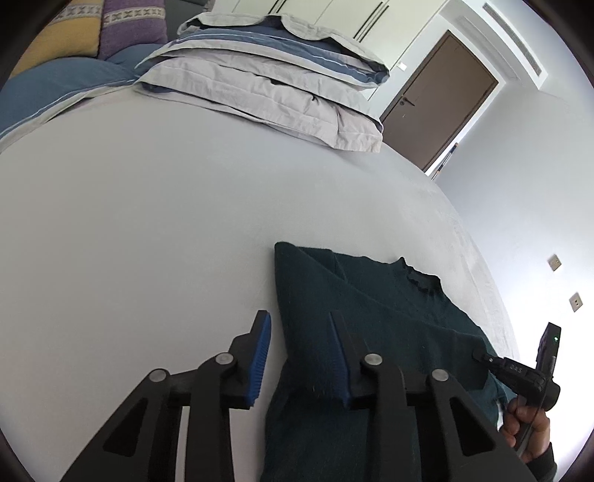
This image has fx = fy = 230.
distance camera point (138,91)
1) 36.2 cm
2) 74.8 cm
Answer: 1) 36.2 cm
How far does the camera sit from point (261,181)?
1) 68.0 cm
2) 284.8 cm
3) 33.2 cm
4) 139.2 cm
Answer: 3) 33.2 cm
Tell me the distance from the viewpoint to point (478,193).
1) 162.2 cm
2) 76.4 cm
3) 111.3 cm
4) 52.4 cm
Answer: 1) 162.2 cm
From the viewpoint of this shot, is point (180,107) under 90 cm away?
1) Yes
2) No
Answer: 1) Yes
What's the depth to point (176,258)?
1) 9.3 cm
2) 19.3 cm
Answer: 2) 19.3 cm
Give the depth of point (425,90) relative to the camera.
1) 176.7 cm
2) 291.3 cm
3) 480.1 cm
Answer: 1) 176.7 cm
